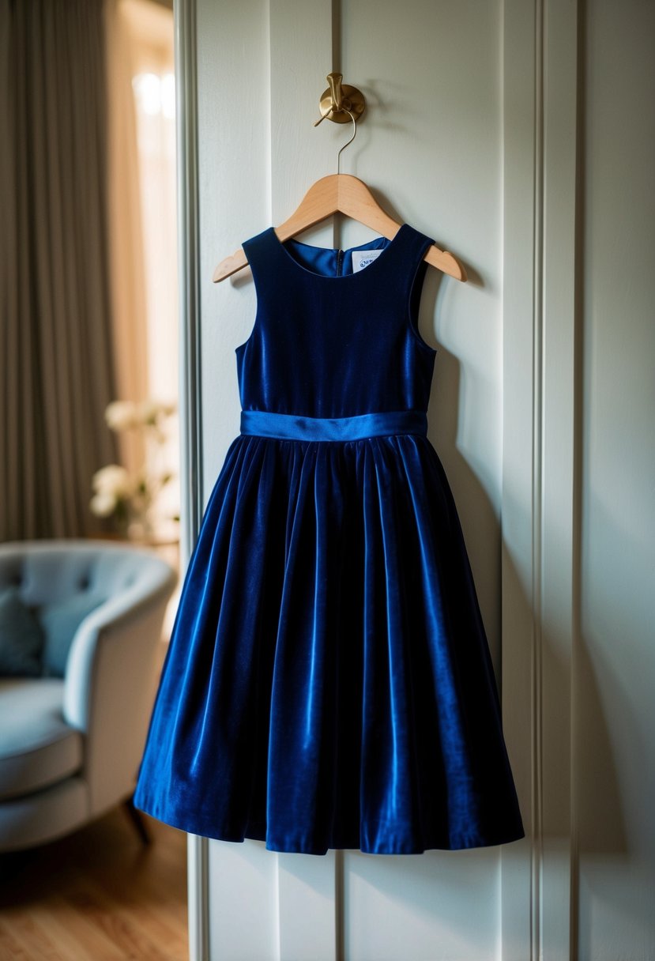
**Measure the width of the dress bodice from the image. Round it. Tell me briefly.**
Somewhere near 32 cm.

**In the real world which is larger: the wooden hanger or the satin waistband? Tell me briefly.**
That would be the wooden hanger.

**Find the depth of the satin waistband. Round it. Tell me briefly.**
Its depth is about 148 cm.

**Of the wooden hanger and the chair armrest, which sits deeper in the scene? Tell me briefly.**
The chair armrest sits farther back.

